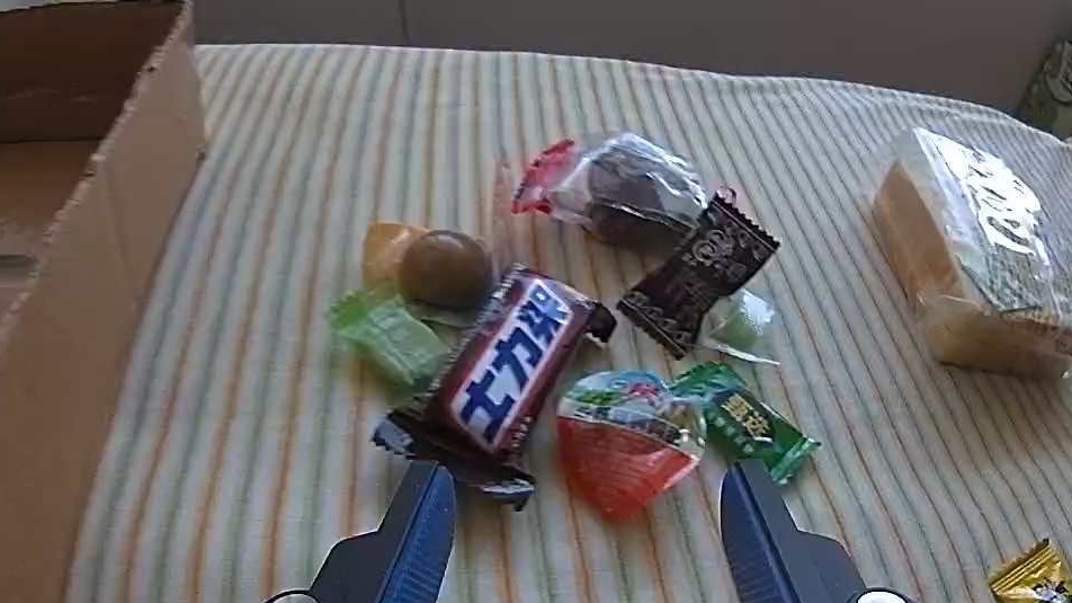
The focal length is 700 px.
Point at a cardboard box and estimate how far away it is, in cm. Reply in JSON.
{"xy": [3, 167], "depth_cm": 20.7}
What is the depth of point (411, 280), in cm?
20.6
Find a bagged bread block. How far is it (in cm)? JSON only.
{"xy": [961, 228], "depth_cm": 23.4}
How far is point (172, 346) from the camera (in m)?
0.179
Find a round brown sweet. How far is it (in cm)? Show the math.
Position in the image: (447, 268)
Edge pixels: (439, 306), (457, 231)
Size in the image = sqrt((457 - 439)**2 + (306 - 231)**2) = 77 px
Physical size ~ 2.4 cm
Distance from the camera = focal length * physical size / size in the image = 700 * 2.4 / 77 = 21.8 cm
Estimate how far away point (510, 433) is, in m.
0.166
